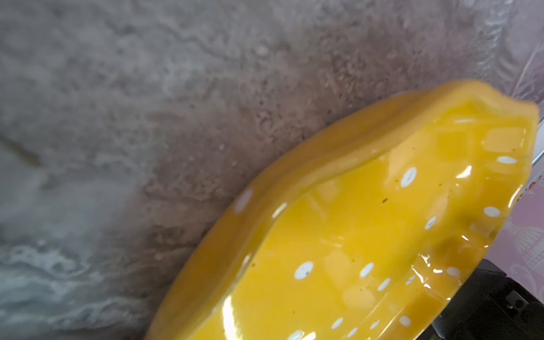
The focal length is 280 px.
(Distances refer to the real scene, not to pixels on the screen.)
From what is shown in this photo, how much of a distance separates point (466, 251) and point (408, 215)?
0.217ft

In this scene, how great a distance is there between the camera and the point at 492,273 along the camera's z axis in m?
0.19

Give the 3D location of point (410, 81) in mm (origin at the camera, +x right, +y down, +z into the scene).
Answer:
(48, -28, 97)

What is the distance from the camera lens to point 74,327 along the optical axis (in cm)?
7.2

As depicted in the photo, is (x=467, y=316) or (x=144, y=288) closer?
(x=144, y=288)

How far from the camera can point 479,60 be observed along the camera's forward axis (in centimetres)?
11.8

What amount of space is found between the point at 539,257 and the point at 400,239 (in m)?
0.56

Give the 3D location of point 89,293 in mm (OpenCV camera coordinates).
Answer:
(-44, 28, 69)

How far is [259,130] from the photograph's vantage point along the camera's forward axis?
0.07m

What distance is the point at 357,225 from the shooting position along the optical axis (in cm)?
10.8

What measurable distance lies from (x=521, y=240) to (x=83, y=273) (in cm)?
68.1

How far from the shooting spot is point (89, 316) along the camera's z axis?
7.3 centimetres

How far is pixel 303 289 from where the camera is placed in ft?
0.36

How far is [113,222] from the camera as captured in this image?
0.203ft

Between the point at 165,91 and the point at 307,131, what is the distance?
0.132 feet

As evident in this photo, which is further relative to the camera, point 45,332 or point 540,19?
point 540,19

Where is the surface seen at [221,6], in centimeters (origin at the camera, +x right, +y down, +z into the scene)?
(-0.8, -2.6, 5.1)

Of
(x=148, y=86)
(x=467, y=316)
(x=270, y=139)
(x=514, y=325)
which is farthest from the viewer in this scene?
(x=467, y=316)

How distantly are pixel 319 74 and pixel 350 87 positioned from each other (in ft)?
0.05

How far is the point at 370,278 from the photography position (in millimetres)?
138

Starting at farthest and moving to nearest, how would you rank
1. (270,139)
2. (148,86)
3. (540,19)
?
(540,19) > (270,139) > (148,86)

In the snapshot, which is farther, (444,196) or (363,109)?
(444,196)
